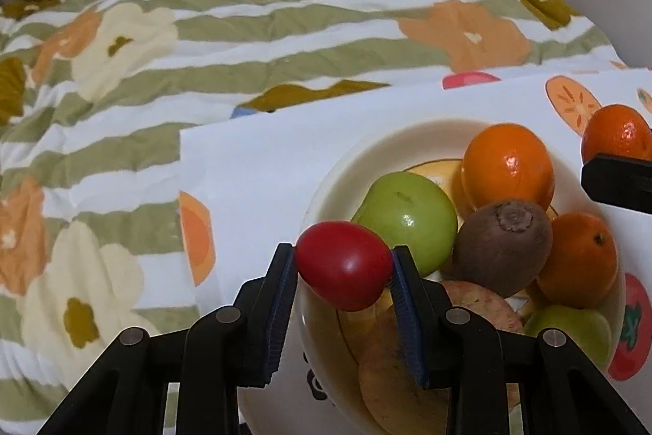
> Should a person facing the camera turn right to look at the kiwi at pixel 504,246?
no
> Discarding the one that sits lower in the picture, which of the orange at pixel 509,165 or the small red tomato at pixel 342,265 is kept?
the orange
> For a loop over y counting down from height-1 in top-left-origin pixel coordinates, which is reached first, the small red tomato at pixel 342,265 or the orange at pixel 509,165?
the small red tomato
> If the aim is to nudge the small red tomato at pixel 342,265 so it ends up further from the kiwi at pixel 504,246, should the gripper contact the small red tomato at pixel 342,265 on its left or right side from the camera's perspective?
right
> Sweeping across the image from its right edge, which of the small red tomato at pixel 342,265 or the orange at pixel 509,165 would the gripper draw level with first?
the orange
